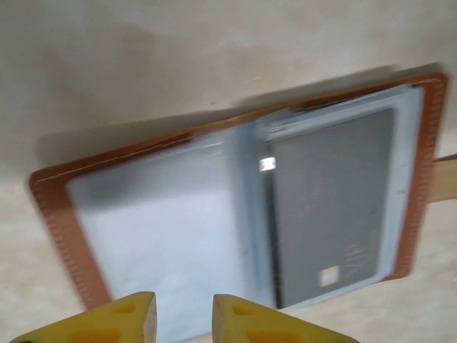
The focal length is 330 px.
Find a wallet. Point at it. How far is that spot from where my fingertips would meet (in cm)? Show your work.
Where the fingertips would meet: at (185, 309), depth ≈ 9.4 cm
Wallet: at (287, 205), depth ≈ 12.9 cm
Ahead = object depth − fingertip depth = 12.9 − 9.4 = 3.5 cm
Right of the fingertips ≈ 4.0 cm
Down from the fingertips ≈ -2.7 cm
Straight-line distance = √(ahead² + right² + down²) = √(3.5² + 4.0² + (-2.7)²) = 6.0 cm
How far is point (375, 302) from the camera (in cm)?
18.6
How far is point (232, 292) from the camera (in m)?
0.15
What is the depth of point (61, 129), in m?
0.12
